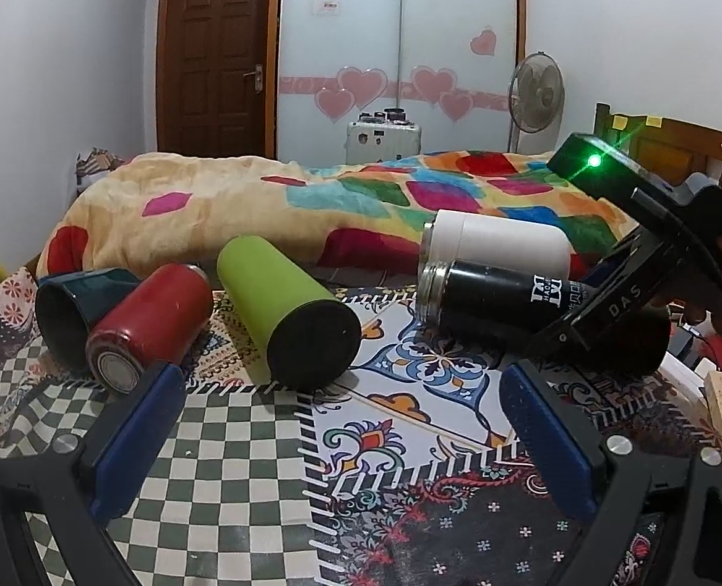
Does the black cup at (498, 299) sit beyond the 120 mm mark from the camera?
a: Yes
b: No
a: Yes
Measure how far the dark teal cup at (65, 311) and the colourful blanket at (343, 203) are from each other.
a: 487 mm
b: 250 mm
a: 487 mm
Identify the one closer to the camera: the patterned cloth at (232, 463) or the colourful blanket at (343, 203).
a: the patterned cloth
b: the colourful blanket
a: the patterned cloth
